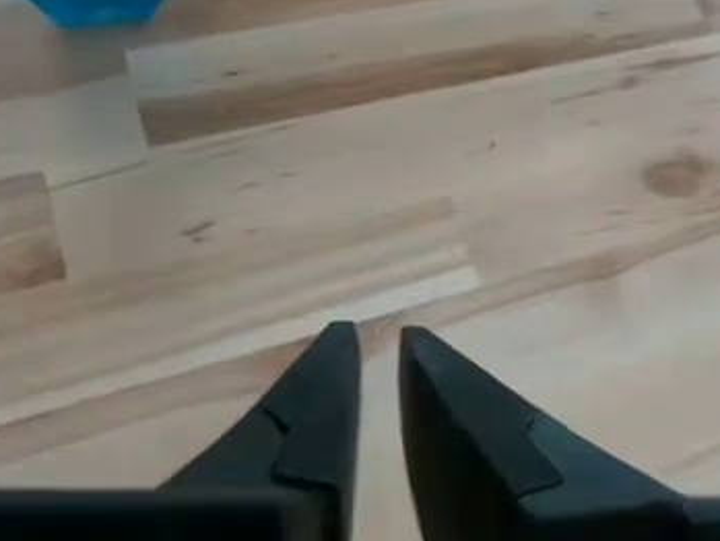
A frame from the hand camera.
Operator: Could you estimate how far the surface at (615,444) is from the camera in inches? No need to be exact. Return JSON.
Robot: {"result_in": 11}
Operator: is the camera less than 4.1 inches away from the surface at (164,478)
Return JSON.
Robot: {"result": false}
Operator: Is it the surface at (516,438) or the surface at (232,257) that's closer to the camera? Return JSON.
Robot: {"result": "surface at (516,438)"}
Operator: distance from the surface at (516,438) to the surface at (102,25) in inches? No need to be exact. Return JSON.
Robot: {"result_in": 10}
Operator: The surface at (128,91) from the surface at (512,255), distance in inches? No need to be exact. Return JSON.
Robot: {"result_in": 7}
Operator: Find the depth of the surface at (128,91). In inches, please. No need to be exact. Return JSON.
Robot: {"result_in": 10}
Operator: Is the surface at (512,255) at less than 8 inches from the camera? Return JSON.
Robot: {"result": false}
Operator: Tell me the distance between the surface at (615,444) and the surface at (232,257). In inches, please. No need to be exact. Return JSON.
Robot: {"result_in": 7}
